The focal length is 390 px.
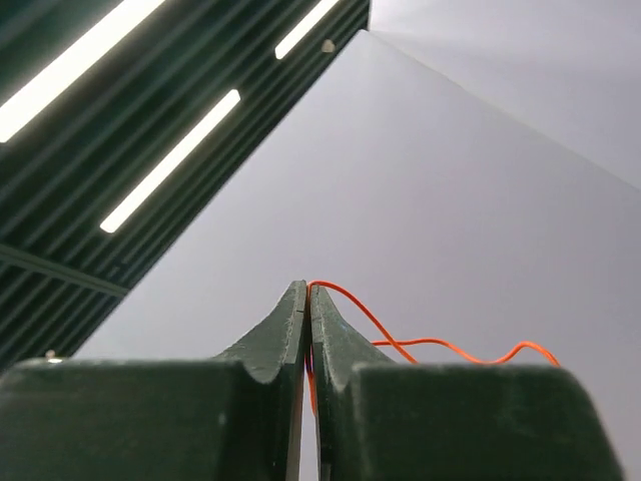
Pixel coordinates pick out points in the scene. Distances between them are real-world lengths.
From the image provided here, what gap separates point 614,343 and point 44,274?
6.677 feet

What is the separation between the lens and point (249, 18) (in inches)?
73.14

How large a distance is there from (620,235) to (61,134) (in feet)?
5.549

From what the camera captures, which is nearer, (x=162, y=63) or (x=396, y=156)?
(x=396, y=156)

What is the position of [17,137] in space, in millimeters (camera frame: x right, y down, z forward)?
(-1005, -362, 1322)

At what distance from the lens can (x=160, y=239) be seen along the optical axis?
2294mm

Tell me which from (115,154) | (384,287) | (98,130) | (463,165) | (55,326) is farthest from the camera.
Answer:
(55,326)

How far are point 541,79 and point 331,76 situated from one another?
39.7 cm

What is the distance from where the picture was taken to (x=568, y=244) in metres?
0.707

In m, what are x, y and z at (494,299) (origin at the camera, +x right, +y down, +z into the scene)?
(0.319, 0.097, 0.687)

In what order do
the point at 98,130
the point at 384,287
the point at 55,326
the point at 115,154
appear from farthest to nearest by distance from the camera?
the point at 55,326
the point at 115,154
the point at 98,130
the point at 384,287

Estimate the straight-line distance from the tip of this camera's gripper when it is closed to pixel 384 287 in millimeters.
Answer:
569

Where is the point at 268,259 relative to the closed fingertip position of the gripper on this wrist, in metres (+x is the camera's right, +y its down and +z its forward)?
(-0.079, 0.009, 0.576)

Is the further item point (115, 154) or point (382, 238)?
point (115, 154)

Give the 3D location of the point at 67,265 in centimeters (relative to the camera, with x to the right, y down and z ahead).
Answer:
(-115.4, 9.9, 183.4)

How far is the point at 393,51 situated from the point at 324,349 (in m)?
0.890

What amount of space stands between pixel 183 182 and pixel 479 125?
68.89 inches

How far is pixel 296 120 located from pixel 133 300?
0.469m

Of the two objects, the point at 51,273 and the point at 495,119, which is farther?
the point at 51,273

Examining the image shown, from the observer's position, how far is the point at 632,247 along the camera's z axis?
69.9cm

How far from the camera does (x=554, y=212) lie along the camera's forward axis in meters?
0.723

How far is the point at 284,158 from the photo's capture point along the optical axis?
2.557ft

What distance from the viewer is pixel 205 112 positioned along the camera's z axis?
6.548ft

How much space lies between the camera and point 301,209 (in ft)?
2.452

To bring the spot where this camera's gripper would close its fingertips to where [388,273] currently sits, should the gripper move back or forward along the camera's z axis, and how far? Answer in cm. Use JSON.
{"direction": "forward", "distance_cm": 55.7}

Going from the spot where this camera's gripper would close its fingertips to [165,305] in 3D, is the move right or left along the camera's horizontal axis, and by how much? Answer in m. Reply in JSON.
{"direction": "left", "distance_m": 0.265}

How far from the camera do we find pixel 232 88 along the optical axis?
206.0 cm
